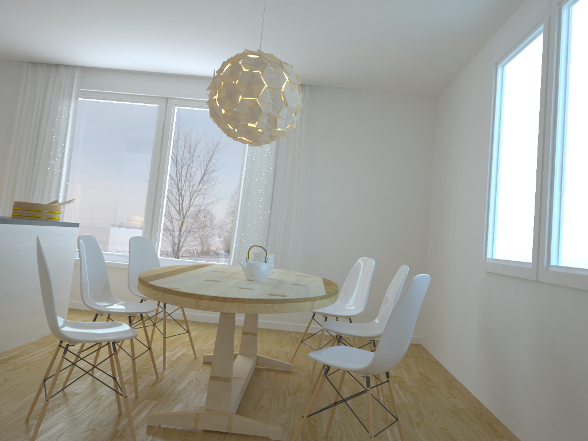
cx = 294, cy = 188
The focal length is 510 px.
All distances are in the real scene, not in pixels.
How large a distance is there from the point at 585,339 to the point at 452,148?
2.81m

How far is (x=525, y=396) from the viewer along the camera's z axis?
9.31 feet

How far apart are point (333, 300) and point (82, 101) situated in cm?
440

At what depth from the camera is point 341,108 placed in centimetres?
571

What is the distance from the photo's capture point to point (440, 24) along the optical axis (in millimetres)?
3844

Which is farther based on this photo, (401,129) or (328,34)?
(401,129)

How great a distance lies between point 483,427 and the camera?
9.84ft

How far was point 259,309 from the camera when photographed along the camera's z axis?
88.4 inches

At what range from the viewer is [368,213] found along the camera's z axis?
559cm

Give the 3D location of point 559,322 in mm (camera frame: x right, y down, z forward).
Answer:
(1322, 672, 2536)

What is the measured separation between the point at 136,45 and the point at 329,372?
348 centimetres

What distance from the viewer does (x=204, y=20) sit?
418 cm

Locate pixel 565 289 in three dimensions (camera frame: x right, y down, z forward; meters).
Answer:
(1.34, 0.50, 2.50)

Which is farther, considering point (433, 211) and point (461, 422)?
point (433, 211)

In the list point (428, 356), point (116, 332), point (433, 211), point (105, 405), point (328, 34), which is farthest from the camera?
point (433, 211)

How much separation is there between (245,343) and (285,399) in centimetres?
75

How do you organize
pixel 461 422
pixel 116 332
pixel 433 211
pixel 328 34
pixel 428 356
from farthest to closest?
pixel 433 211 → pixel 428 356 → pixel 328 34 → pixel 461 422 → pixel 116 332

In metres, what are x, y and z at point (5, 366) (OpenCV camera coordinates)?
(-1.88, 1.16, 3.31)

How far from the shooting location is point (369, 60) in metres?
4.72

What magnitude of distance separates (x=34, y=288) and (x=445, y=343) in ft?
11.4

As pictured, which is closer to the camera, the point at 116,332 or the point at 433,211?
the point at 116,332

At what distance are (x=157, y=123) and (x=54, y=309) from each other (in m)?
3.89

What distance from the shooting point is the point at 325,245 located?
219 inches
